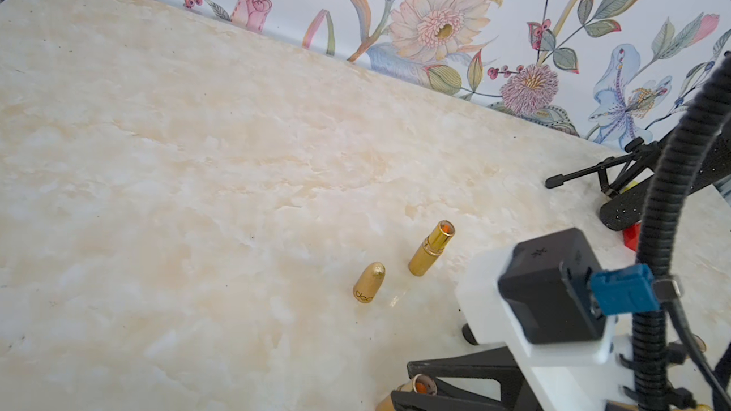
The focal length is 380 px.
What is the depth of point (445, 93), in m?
0.64
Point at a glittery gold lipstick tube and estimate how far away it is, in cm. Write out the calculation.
Location: (431, 249)
Opposite edges: (412, 273), (450, 223)
Span in the image = √((450 − 412)² + (273 − 223)²) = 63 px
Real span ≈ 5.6 cm
Distance = focal length × real span ÷ span in the image = 380 × 5.6 ÷ 63 = 33.8 cm
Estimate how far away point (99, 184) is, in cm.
31.8
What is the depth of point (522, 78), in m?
0.61
